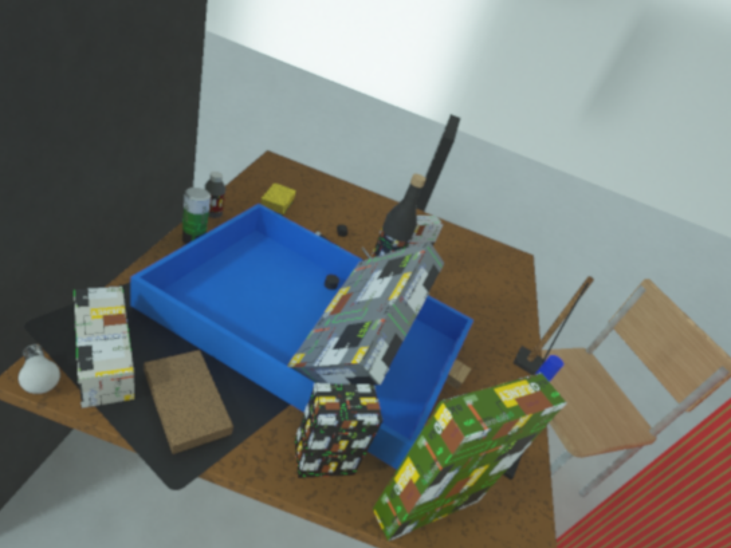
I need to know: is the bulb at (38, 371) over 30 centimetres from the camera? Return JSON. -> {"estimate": true}
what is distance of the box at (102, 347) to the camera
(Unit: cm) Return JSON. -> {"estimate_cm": 77.5}
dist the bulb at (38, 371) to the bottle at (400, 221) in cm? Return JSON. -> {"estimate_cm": 73.3}
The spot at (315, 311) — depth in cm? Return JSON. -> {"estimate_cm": 108.3}
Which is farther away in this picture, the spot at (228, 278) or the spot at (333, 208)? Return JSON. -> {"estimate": "spot at (333, 208)"}
